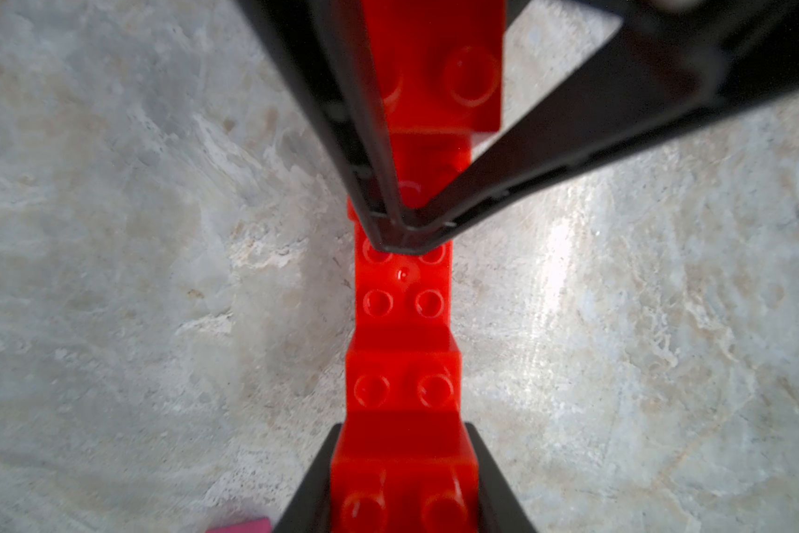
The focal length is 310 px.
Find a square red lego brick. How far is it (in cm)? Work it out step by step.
Pixel: (405, 464)
Edges: (331, 472), (477, 472)
Size in pixels = 477 - 331 = 146 px
Real size ≈ 3.1 cm
Depth = focal length · real size / size in pixels = 310 · 3.1 / 146 = 6.6 cm
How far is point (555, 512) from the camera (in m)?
0.158
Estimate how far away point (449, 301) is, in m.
0.099
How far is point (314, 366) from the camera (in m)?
0.143
